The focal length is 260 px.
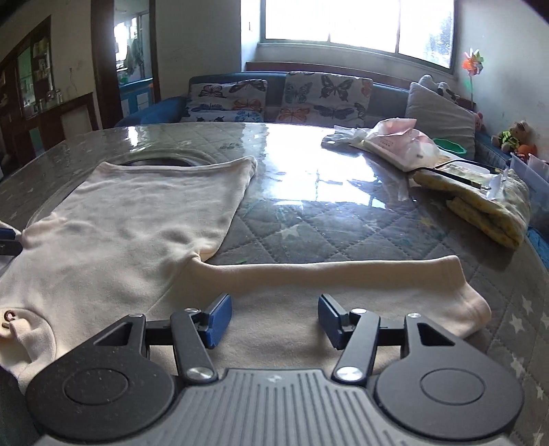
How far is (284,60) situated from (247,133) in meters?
2.186

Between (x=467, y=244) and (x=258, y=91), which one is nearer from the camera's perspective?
(x=467, y=244)

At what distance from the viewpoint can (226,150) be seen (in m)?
0.408

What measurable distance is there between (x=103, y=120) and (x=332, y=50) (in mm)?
2516

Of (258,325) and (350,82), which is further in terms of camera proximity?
(350,82)

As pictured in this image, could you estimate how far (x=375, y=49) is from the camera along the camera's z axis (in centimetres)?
189.6

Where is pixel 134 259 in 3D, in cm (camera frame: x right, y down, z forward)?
(-12.3, 2.0, 19.9)

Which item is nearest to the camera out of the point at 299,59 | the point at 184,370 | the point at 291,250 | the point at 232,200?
the point at 184,370

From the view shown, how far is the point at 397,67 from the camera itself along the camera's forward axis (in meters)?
1.886

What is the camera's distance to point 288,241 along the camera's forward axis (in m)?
0.230

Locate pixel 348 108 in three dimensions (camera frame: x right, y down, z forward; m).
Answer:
(0.503, -0.875, 1.539)

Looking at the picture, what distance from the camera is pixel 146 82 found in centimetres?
284.7

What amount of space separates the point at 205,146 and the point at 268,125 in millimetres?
174

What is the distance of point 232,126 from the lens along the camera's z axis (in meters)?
0.527

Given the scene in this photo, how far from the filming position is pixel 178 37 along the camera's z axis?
60.68 inches

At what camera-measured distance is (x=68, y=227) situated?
243 mm

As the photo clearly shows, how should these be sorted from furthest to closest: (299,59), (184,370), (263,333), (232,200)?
(299,59) > (232,200) > (263,333) > (184,370)

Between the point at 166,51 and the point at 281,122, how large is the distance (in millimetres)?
1276

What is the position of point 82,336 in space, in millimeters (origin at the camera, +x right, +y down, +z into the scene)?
(-141, 73, 136)

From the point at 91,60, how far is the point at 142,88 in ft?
3.875

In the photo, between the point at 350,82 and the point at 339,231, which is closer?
the point at 339,231

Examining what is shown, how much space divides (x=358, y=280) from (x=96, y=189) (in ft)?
1.225

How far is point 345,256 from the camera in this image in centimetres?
21.4
